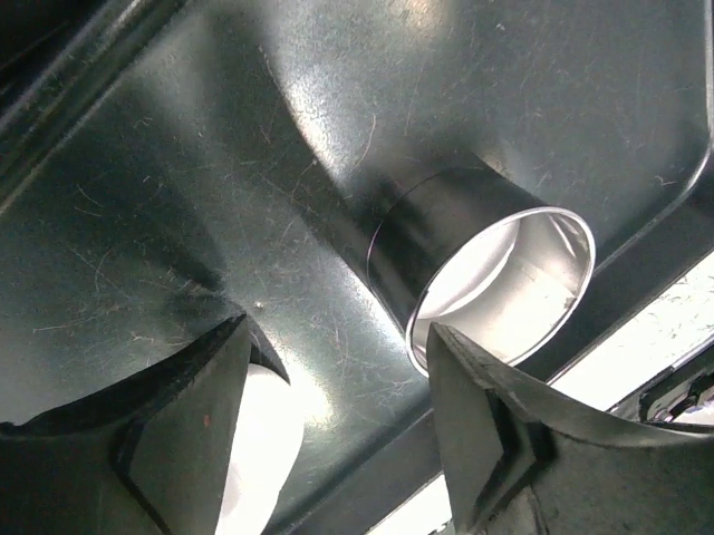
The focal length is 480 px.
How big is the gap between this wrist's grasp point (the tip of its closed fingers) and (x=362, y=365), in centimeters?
6.0

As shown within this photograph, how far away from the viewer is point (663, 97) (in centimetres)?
18.6

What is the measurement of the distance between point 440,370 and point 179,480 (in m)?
0.067

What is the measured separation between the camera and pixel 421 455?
0.257 m

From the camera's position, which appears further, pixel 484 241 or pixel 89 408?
pixel 484 241

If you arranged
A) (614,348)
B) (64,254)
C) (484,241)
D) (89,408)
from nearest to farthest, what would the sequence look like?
(89,408) < (64,254) < (484,241) < (614,348)

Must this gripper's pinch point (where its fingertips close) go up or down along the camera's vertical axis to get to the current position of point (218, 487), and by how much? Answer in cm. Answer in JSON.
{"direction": "down", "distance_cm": 3.1}

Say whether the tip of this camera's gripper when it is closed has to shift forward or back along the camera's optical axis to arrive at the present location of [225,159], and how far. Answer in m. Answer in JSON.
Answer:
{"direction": "back", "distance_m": 0.023}

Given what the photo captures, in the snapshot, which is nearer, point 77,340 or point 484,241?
point 77,340

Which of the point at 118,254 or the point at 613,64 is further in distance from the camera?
the point at 613,64

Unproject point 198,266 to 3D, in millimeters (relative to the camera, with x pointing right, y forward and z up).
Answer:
(-47, 142, 0)

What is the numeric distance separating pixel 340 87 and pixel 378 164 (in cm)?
2.8

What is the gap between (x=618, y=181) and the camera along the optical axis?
8.09 inches

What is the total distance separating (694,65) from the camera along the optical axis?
0.600ft

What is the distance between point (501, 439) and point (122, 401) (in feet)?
0.207

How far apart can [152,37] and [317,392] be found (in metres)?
0.147

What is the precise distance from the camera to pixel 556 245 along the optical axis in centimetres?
16.6

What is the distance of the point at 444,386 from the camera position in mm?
119

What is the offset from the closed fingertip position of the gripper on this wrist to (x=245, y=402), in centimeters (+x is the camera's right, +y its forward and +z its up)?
(-3.2, 0.9, -2.5)

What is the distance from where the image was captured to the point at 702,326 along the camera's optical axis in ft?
1.170

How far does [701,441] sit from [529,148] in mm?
148

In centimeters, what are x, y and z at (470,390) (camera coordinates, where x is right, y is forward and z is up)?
(2.2, 9.5, -2.4)

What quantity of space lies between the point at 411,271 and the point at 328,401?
94mm

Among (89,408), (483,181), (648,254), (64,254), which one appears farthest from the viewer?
(648,254)

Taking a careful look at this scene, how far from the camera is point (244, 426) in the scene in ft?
0.534

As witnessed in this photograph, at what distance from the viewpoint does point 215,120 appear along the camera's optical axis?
4.70 inches

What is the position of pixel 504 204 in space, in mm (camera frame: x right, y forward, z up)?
(43, 140, 18)
